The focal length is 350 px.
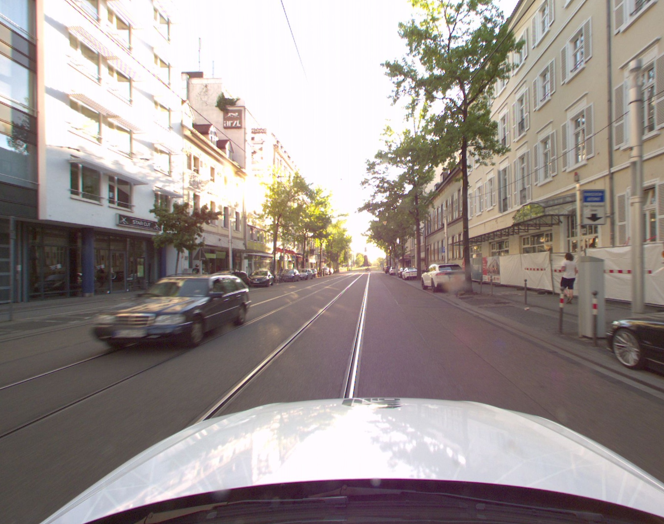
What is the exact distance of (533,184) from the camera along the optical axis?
1875cm

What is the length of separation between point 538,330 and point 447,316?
2804mm

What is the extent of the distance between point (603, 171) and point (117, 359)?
53.1ft

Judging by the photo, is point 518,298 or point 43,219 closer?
point 518,298

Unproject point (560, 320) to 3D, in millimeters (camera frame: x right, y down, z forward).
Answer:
(6214, 1563, 9044)

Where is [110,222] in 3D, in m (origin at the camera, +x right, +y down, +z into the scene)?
(-11.66, -2.08, 20.29)

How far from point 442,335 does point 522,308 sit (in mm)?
5691

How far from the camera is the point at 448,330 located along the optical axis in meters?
8.32

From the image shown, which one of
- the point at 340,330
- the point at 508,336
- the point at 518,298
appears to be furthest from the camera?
the point at 518,298

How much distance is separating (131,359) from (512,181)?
2233 cm

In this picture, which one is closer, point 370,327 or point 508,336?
point 508,336

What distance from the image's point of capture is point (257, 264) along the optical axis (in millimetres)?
44772

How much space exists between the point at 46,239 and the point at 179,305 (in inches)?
596

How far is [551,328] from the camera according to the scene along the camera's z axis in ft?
25.8

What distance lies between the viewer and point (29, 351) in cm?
754

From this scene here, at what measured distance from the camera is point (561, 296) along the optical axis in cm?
747

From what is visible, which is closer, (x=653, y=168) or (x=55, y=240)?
(x=653, y=168)

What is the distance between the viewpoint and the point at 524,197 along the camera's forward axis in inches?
797

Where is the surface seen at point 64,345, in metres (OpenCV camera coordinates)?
(-5.48, 1.70, 7.96)

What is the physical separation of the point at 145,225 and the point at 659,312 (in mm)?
24348

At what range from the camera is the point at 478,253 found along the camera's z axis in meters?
31.6

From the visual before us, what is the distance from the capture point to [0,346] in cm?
821

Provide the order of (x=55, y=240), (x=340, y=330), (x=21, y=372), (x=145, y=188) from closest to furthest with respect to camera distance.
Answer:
(x=21, y=372)
(x=340, y=330)
(x=55, y=240)
(x=145, y=188)
